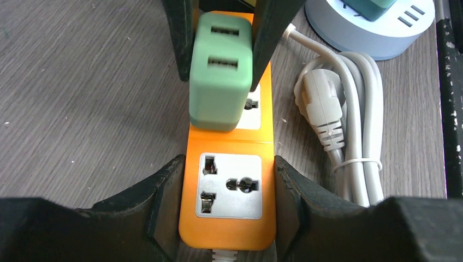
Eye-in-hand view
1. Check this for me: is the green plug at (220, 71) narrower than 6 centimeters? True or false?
true
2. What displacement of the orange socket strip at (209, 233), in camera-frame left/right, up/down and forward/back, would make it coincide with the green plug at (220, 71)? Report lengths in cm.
right: 0.6 centimeters, up: 7.3 centimeters, back: 1.9 centimeters
